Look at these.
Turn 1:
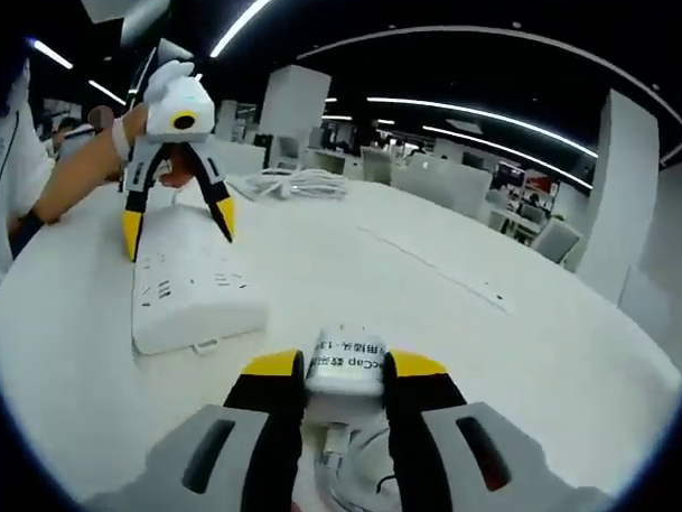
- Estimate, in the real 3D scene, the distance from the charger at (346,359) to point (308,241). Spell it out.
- nine inches
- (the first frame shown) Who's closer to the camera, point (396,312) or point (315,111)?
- point (396,312)
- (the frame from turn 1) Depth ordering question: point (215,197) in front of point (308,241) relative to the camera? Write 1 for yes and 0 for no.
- 1
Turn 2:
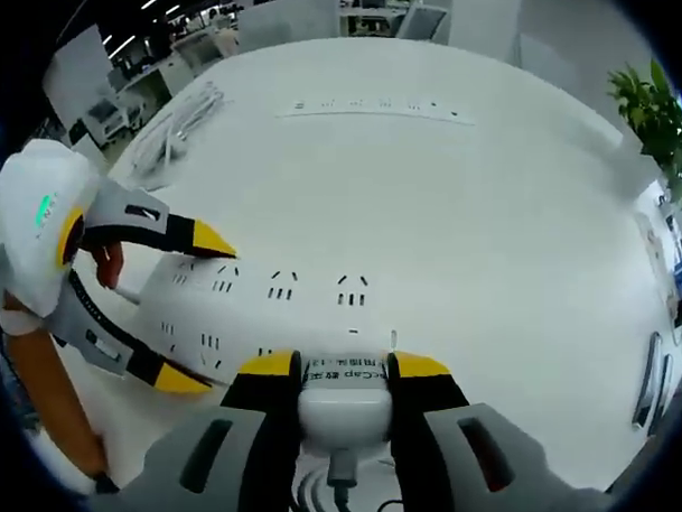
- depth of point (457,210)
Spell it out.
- eight inches
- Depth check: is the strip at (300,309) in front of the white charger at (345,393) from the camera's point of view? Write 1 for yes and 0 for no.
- 0
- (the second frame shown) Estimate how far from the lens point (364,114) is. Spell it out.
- eleven inches
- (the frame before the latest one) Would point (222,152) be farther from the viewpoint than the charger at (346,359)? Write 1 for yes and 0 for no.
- 1
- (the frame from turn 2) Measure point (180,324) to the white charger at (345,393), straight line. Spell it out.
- five inches
